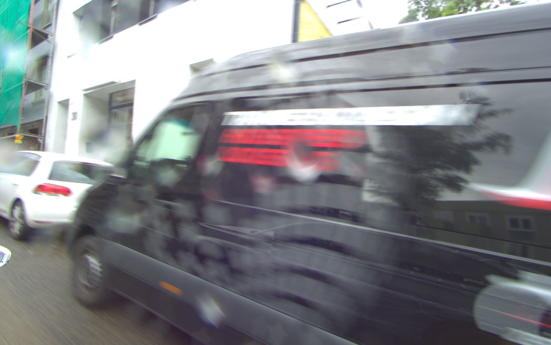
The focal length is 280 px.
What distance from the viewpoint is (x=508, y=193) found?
44.3 inches

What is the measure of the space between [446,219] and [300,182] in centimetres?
82

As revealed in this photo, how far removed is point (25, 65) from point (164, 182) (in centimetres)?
1604

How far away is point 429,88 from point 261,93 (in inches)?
43.0

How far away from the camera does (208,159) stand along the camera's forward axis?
2.19 metres

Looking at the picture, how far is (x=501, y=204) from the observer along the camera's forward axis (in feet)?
4.02

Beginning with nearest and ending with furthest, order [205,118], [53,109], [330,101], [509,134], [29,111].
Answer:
[509,134] < [330,101] < [205,118] < [53,109] < [29,111]

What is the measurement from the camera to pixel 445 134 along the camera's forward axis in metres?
1.44

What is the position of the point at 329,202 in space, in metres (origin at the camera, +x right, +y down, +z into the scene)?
(0.29, 0.12, 1.57)

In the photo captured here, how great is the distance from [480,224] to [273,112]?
1.33 m

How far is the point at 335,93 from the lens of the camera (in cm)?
174

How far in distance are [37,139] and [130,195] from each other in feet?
40.1

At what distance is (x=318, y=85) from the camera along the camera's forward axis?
1.87 m

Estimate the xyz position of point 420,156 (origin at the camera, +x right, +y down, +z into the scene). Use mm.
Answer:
(764, -123, 1504)

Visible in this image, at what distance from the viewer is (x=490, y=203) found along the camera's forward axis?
4.25 ft

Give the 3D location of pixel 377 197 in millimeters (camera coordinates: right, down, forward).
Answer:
(547, 92, 1537)

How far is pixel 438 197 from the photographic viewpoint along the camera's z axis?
144cm

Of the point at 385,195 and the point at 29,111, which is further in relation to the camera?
the point at 29,111

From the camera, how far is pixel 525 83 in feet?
4.21

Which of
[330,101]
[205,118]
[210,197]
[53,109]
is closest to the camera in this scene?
[330,101]

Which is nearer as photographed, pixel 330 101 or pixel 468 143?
pixel 468 143

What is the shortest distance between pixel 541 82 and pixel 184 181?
84.6 inches

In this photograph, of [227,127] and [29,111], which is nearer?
[227,127]
